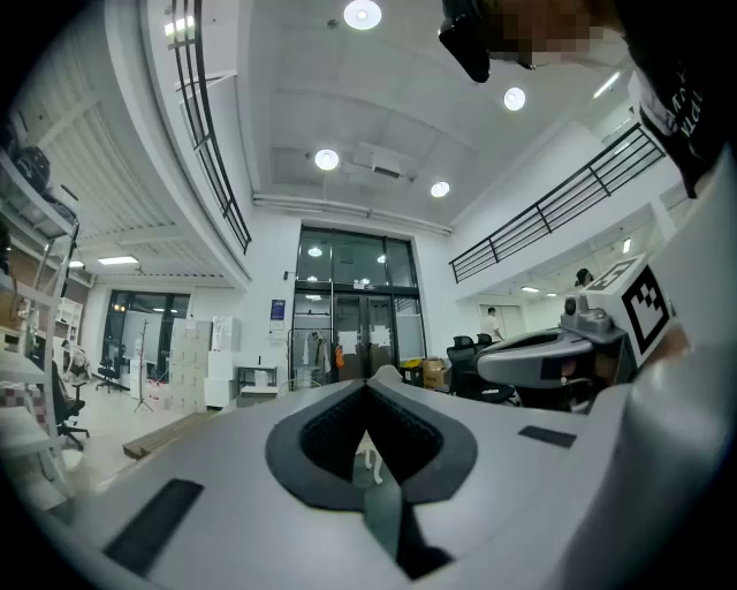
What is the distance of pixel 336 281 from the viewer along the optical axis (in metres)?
4.540

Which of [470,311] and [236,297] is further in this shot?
[470,311]

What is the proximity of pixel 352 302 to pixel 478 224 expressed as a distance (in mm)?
4459

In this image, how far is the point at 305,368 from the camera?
11.487ft

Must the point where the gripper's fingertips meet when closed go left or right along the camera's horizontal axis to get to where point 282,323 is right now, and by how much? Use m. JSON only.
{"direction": "left", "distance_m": 1.782}

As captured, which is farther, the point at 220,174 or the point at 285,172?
the point at 285,172

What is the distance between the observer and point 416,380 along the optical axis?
404.0 cm

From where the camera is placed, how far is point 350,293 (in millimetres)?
4479

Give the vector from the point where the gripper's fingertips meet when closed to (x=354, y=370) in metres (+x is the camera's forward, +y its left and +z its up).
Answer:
(3.811, 0.277, -1.720)

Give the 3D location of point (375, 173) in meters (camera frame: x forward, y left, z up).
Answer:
(3.840, -0.265, 3.087)

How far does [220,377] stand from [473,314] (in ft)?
22.522

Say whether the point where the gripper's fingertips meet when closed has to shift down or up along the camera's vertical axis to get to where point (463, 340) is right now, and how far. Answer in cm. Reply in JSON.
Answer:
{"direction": "down", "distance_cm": 53.6}

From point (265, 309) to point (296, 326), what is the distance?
798 millimetres

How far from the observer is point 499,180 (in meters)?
3.670

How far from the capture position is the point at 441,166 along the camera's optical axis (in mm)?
4186

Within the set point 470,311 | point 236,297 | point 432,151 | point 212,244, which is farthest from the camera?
point 470,311

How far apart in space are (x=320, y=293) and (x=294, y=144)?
156.23 inches

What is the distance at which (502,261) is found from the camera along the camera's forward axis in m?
3.781

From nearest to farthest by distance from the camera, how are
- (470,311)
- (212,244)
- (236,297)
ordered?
(212,244), (236,297), (470,311)

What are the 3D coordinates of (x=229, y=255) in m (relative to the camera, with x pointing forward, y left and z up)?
(2.483, 2.313, 0.694)

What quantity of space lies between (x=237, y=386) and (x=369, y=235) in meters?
5.166

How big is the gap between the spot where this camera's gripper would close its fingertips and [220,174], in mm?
3639

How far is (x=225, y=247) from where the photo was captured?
7.496ft

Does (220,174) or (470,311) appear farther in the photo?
(470,311)

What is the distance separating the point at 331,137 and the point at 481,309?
6942 mm

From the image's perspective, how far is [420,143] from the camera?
361.4 cm

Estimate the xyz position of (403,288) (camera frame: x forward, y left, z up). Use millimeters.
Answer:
(4967, -1108, 208)
